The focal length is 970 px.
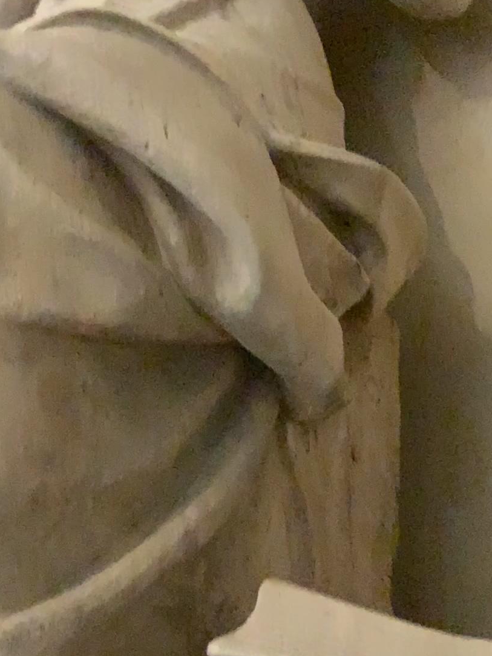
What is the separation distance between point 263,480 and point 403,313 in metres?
0.72

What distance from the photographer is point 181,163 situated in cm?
111

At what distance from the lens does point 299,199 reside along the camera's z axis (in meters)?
1.41

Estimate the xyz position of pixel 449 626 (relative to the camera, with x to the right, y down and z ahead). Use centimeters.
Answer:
(38, 55, 177)

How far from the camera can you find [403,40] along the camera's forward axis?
7.52ft

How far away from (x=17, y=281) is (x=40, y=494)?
23 centimetres

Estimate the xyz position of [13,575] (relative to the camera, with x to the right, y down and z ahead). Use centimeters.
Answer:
(-25, 27, 104)

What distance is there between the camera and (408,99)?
2.23 meters

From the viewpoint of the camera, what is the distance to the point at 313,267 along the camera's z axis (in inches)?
54.7

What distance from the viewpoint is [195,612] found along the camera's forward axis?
1292mm

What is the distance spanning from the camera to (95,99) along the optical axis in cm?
109

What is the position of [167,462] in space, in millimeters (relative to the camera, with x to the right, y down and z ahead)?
(-98, 169, 1207)

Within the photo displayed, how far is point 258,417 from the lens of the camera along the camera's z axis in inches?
51.6

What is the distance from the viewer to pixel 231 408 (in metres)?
1.32

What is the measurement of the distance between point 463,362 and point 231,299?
89 centimetres
